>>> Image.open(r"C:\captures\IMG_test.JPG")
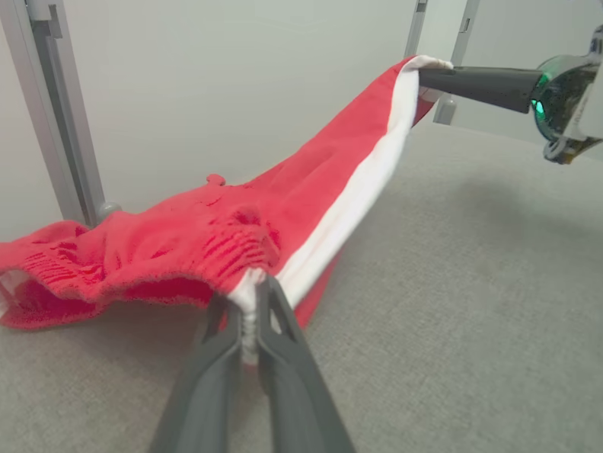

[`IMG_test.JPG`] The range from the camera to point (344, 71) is 97.4 cm.
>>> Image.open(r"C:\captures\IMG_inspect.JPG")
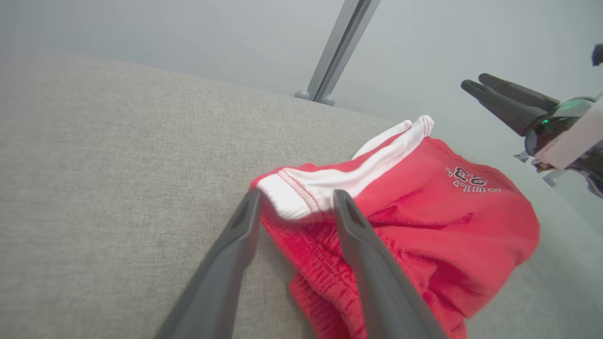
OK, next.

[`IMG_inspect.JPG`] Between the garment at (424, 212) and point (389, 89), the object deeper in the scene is point (389, 89).
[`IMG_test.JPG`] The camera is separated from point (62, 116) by 43.7 cm.
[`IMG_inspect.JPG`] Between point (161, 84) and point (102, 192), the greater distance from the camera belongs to point (161, 84).
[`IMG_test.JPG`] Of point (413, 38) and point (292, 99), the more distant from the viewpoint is point (413, 38).
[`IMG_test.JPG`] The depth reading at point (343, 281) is 25.3 cm.
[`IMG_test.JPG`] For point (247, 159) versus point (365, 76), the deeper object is point (365, 76).
